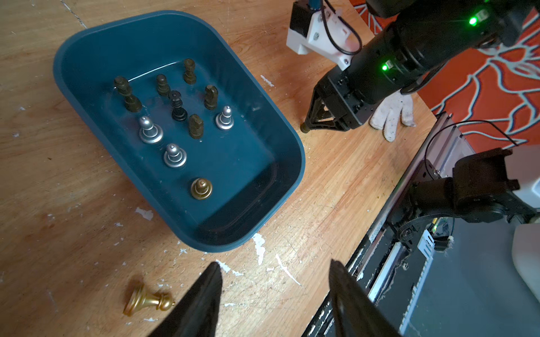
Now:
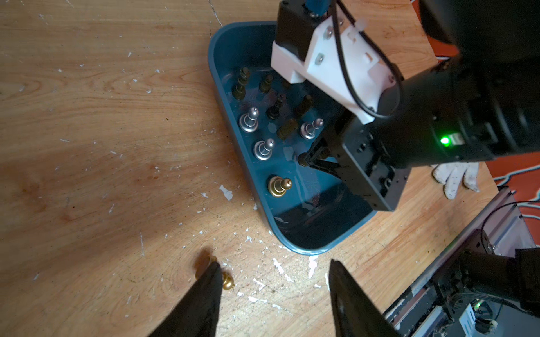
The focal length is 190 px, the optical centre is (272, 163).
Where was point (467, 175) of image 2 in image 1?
[404, 113]
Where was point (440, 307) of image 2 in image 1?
[399, 243]
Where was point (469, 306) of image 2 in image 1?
[425, 231]
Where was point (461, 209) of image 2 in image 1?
[404, 147]
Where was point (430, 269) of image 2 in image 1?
[383, 212]
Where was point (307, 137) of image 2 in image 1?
[224, 128]
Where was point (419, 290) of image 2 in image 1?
[376, 235]
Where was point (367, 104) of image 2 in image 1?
moved
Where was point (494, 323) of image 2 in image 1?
[450, 238]
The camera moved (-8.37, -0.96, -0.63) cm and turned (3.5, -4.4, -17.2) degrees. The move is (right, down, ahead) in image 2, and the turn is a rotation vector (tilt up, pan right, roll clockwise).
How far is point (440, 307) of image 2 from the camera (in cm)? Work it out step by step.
In image 1: (399, 243)
Lens distortion: small, but non-square pixels can throw off triangulation
Depth by eye ≈ 31.4 cm
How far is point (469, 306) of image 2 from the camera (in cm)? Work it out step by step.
In image 1: (425, 231)
Lens distortion: small, but non-square pixels can throw off triangulation
Depth by eye ≈ 32.8 cm
